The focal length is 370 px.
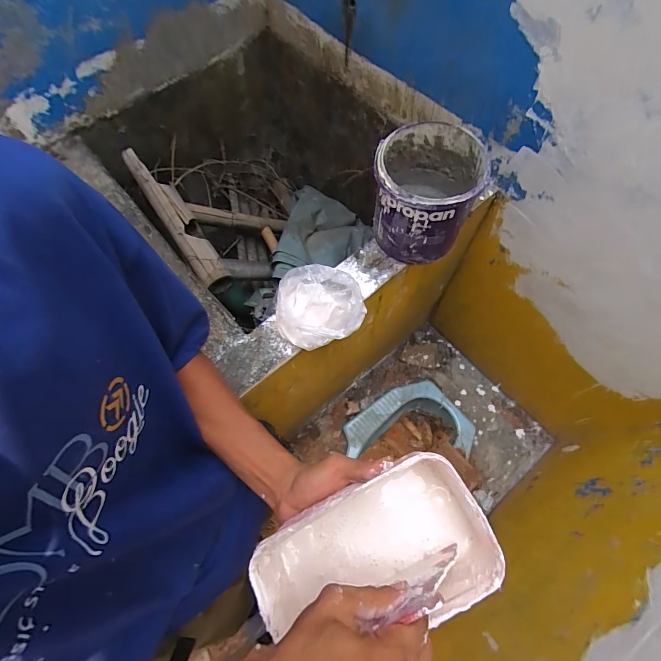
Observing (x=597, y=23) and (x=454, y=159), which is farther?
(x=454, y=159)

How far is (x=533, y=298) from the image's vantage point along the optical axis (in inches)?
36.74

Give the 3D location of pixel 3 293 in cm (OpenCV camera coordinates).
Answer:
(-17.5, -2.0, 19.6)

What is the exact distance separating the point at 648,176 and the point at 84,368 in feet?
2.630

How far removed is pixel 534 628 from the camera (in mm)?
643

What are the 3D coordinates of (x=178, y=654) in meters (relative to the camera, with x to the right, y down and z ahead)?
(-0.214, 0.456, 0.516)

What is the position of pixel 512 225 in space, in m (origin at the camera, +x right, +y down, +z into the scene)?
(0.418, -0.242, 0.847)

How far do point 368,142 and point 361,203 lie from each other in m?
0.286

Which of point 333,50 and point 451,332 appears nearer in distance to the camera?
point 333,50

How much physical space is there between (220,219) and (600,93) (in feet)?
2.996

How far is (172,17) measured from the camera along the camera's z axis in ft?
2.975

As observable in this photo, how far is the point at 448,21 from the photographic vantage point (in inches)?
29.65

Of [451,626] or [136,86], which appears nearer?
[451,626]

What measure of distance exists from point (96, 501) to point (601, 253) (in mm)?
871

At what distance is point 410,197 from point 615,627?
701 mm

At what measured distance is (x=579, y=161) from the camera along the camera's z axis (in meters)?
0.651

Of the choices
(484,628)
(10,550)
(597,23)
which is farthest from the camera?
(484,628)

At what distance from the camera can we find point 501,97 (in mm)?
705

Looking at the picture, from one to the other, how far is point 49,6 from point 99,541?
1001 millimetres

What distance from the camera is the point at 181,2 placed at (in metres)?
0.895

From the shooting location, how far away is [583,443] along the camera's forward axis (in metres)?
1.117

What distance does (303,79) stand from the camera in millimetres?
1088

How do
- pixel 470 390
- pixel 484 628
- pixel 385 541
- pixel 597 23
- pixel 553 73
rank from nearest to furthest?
pixel 385 541 < pixel 597 23 < pixel 553 73 < pixel 484 628 < pixel 470 390
